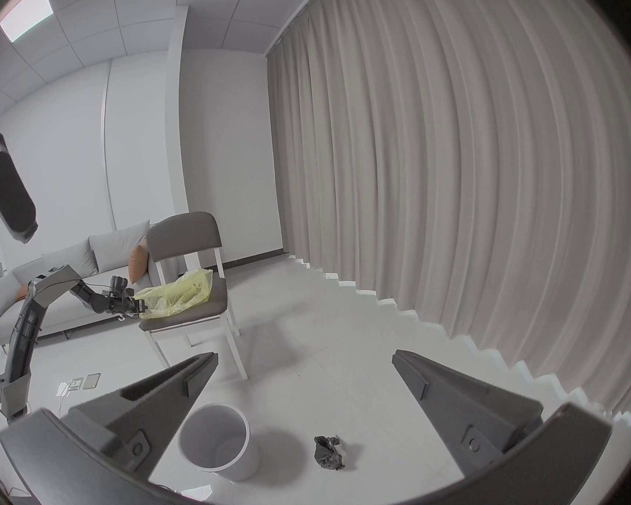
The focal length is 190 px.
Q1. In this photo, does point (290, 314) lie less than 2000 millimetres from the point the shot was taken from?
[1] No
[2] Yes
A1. [2]

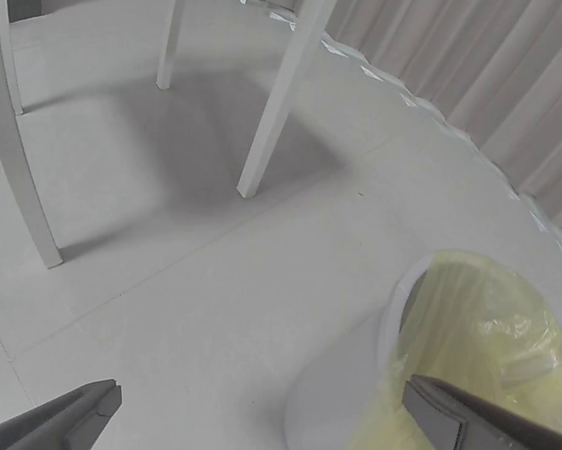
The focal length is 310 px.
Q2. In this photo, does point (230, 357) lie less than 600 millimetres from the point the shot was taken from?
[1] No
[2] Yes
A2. [2]

